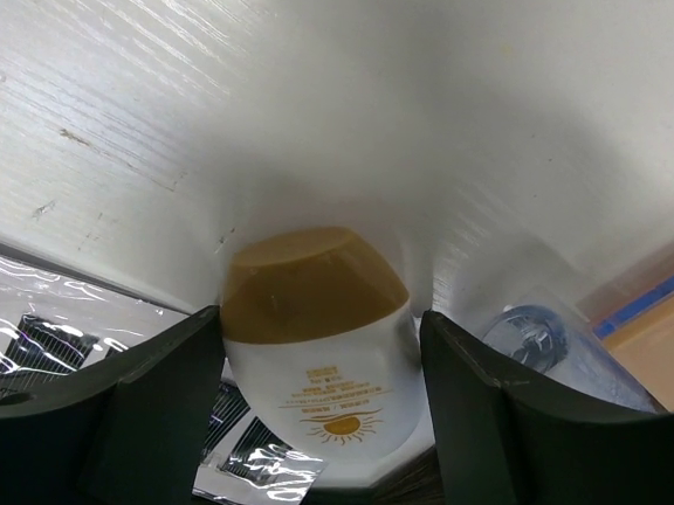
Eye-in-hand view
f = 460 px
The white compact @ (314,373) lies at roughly 13.0 cm from the camera.
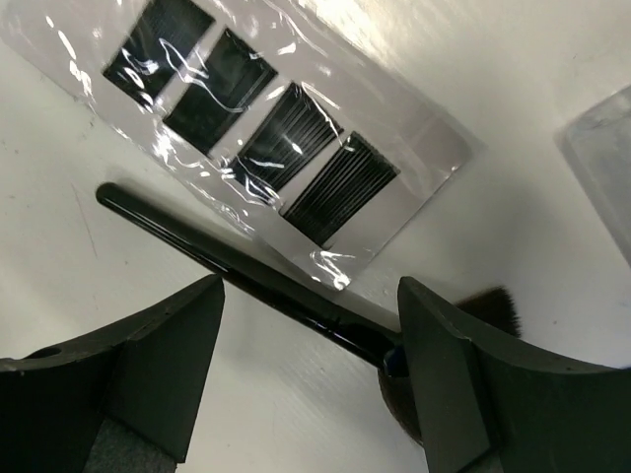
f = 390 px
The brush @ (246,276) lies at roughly 16.1 cm from the camera.
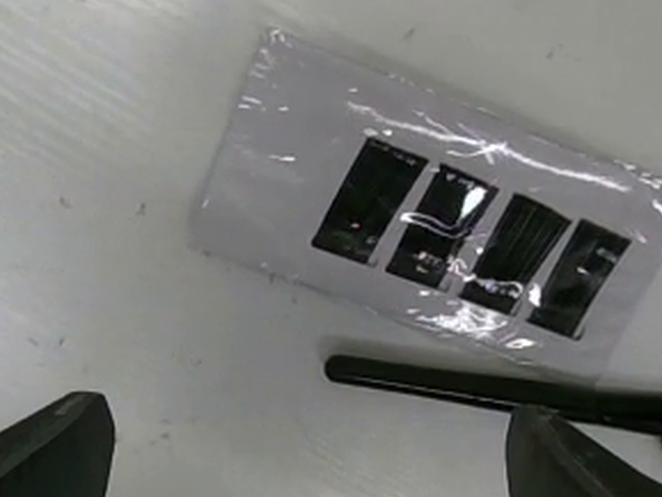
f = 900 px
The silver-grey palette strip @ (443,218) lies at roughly 32.9 cm from the camera.
